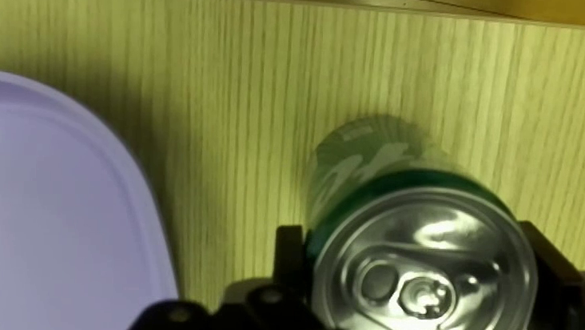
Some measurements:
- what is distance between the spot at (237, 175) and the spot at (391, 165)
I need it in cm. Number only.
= 9.1
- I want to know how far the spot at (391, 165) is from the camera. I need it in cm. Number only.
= 15.8
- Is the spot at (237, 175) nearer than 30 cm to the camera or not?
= yes
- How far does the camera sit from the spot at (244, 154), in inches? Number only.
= 9.2
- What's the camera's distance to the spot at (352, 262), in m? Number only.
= 0.143
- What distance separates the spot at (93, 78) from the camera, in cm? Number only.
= 22.7
